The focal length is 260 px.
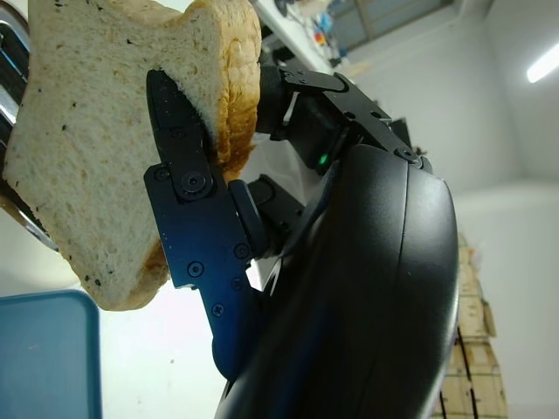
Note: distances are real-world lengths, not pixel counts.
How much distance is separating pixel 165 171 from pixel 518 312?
11.826ft

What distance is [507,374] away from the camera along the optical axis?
8.166 feet

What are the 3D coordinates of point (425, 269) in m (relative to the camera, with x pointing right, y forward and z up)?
(0.036, 0.062, -0.015)

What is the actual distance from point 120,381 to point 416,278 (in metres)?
0.378

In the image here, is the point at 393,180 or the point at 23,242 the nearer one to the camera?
the point at 393,180

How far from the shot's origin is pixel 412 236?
6.5 centimetres

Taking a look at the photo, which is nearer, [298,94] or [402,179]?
[402,179]

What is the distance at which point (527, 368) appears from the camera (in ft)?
7.947

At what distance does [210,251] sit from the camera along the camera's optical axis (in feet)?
0.239

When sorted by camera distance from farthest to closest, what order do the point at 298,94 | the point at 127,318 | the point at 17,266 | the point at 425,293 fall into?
the point at 127,318 → the point at 17,266 → the point at 298,94 → the point at 425,293

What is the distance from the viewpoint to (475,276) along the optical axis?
8.735 feet

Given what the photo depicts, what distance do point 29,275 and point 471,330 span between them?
336.9 cm

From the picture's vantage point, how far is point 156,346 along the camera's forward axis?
1.169 feet

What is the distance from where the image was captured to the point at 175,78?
9.5cm

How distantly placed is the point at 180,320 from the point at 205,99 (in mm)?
390

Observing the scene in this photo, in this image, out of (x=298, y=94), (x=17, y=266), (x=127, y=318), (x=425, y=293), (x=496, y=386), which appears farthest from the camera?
(x=496, y=386)

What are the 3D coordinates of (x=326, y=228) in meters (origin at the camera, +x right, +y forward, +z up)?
(0.013, 0.063, -0.005)

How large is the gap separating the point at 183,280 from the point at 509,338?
11.890 ft

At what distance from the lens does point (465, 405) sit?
2.314 meters

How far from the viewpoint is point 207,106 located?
9.0 centimetres

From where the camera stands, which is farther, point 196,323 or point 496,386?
point 496,386

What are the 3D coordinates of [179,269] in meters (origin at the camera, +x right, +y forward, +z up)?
(-0.025, 0.071, -0.017)

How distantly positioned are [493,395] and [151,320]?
125.63 inches
